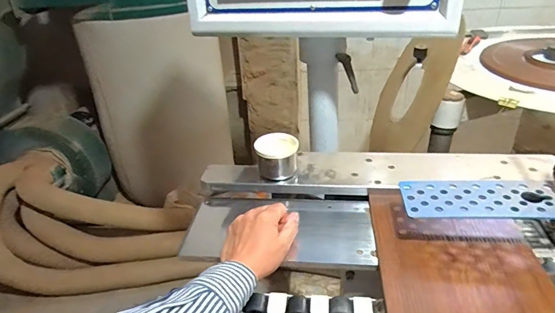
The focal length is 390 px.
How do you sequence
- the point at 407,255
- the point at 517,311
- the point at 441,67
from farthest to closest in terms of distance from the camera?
1. the point at 441,67
2. the point at 407,255
3. the point at 517,311

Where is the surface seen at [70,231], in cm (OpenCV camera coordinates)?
(-90.7, 32.8, 170.3)

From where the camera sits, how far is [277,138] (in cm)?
64.9

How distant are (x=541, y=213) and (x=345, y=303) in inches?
10.43

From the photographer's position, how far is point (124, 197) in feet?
7.236

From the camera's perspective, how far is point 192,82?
1898mm

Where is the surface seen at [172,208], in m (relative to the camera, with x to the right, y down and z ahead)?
(-0.465, 0.228, 1.715)

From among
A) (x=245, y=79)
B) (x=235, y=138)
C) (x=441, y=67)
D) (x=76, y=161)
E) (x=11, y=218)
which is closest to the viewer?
(x=441, y=67)

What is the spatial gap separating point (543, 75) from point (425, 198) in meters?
0.853

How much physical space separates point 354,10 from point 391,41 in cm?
157.0

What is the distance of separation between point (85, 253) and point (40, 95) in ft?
3.811

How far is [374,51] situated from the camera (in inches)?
82.66

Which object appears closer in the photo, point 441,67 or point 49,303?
point 441,67

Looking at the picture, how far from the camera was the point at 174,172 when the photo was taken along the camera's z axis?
2235 mm

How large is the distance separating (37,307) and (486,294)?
1827 mm

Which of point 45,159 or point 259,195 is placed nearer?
point 259,195

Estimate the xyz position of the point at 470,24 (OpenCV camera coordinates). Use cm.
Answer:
(96.0, -65.4, 192.7)

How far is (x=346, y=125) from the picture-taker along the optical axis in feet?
7.985

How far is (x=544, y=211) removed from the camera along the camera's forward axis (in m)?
0.477

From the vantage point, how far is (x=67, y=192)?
1723 mm

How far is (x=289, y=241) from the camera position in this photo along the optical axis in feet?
1.691

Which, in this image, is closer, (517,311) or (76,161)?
(517,311)

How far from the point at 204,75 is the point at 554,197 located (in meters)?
1.675
